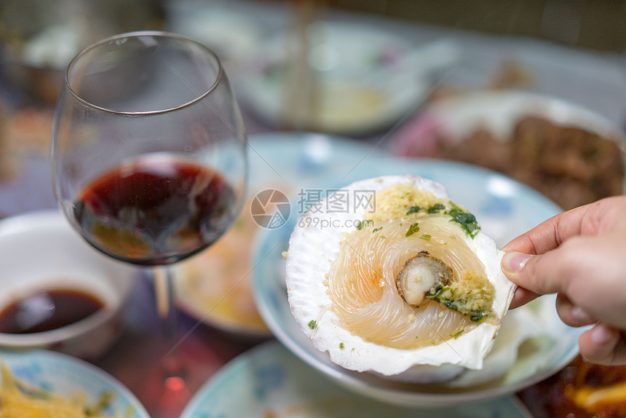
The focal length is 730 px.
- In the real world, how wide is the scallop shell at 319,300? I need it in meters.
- About 0.107 m.
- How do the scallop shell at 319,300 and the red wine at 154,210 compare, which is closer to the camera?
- The scallop shell.
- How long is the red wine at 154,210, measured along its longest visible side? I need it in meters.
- About 0.096 m.
